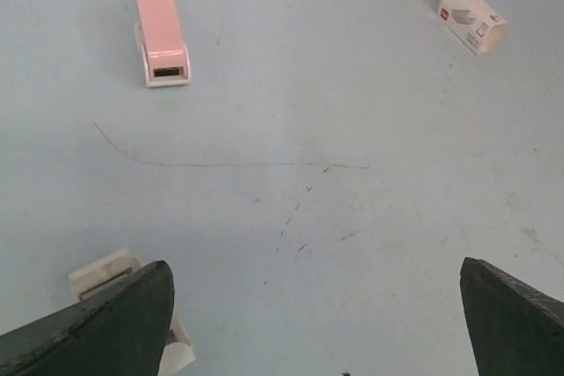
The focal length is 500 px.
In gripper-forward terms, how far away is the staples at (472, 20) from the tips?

Approximately 0.289 metres.

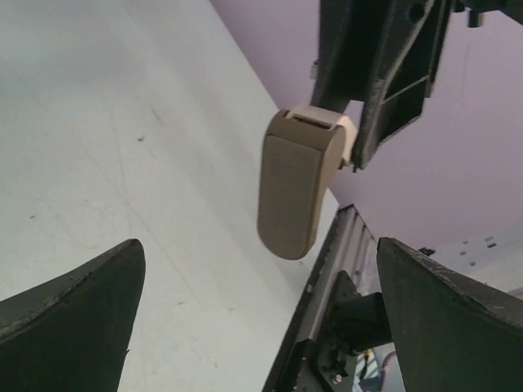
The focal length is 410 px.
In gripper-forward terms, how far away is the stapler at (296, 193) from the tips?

Approximately 0.027 metres.

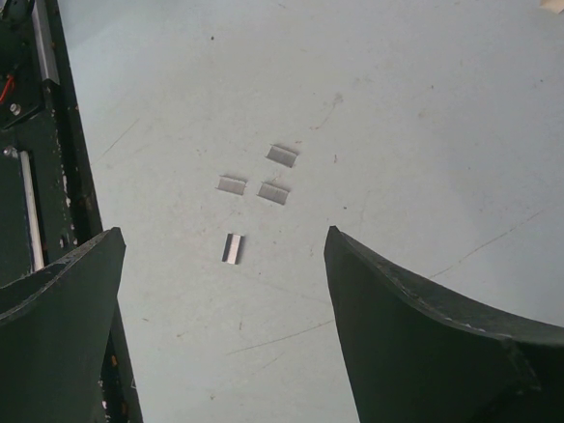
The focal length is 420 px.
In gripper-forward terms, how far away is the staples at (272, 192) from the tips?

Approximately 0.154 metres.

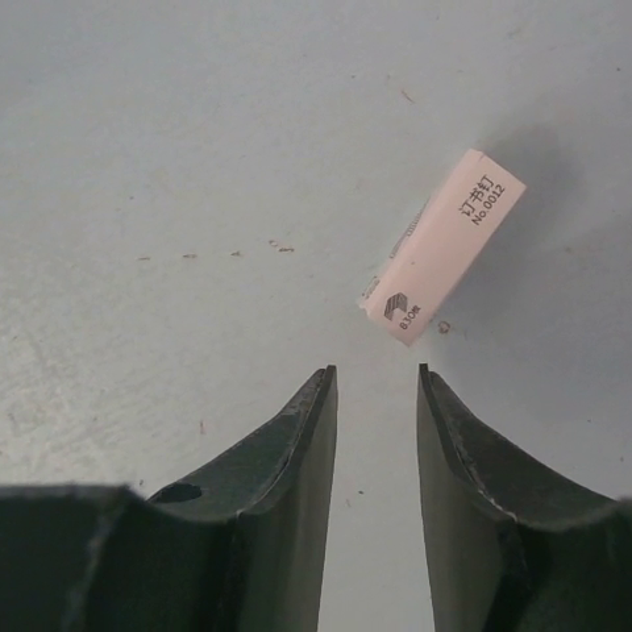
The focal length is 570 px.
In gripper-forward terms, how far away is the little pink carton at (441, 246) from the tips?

Approximately 0.029 metres.

